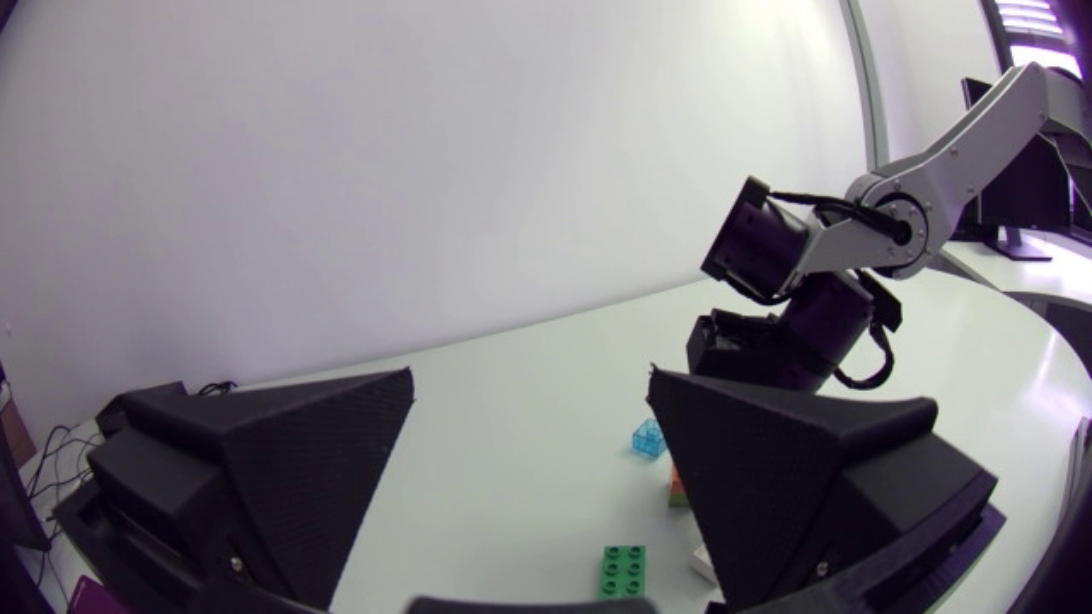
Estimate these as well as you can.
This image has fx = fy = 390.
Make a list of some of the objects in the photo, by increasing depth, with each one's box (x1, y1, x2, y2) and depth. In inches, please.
green toy brick: [599, 546, 645, 600]; 8.4 in
translucent blue toy brick: [631, 418, 665, 457]; 13.7 in

